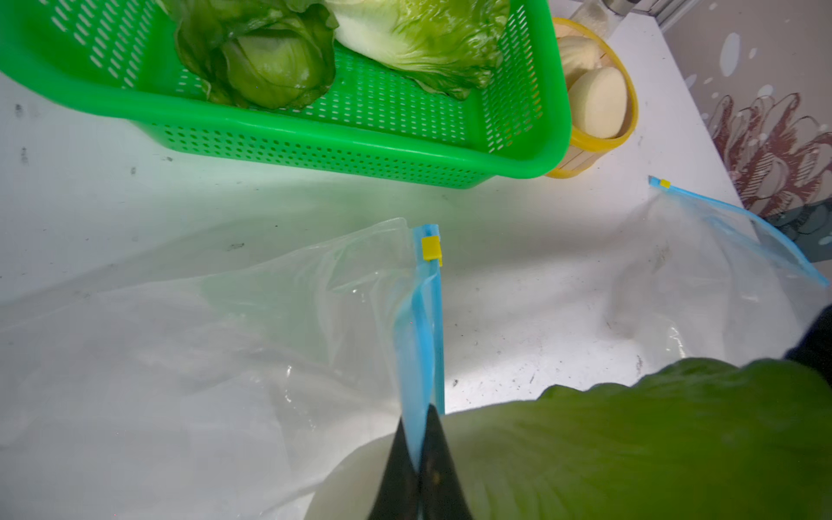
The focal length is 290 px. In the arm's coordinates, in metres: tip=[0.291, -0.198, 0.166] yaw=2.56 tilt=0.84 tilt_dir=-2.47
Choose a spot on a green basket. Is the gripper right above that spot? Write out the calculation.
Green basket: pixel (91, 53)
Spot straight below the gripper: (351, 382)
Gap right in the image ≈ -0.188 m
Gap up in the image ≈ 0.196 m
Image right, in the arm's axes = (cos(yaw), sin(yaw)) = (cos(2.56), sin(2.56)) = (-0.836, 0.549)
Image up, in the arm's axes = (-sin(yaw), cos(yaw)) = (-0.549, -0.836)
Move = gap right * image right + gap up * image up = -0.188 * (-0.836, 0.549) + 0.196 * (-0.549, -0.836) = (0.050, -0.267) m
New position = tip + move = (0.291, -0.198) + (0.050, -0.267) = (0.341, -0.465) m
Length of the move = sqrt(0.050^2 + (-0.267)^2) = 0.272 m
Lined up (within 0.02 m)? 0.272 >= 0.02, so no
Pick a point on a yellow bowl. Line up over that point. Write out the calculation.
Yellow bowl: pixel (587, 148)
Spot straight below the gripper: (351, 382)
Gap right in the image ≈ 0.230 m
Gap up in the image ≈ 0.218 m
Image right, in the arm's axes = (cos(yaw), sin(yaw)) = (cos(2.56), sin(2.56)) = (-0.836, 0.549)
Image up, in the arm's axes = (-sin(yaw), cos(yaw)) = (-0.549, -0.836)
Move = gap right * image right + gap up * image up = 0.230 * (-0.836, 0.549) + 0.218 * (-0.549, -0.836) = (-0.312, -0.056) m
New position = tip + move = (0.291, -0.198) + (-0.312, -0.056) = (-0.021, -0.254) m
Length of the move = sqrt((-0.312)^2 + (-0.056)^2) = 0.317 m
Lined up to begin with (within 0.02 m)? 0.317 >= 0.02, so no
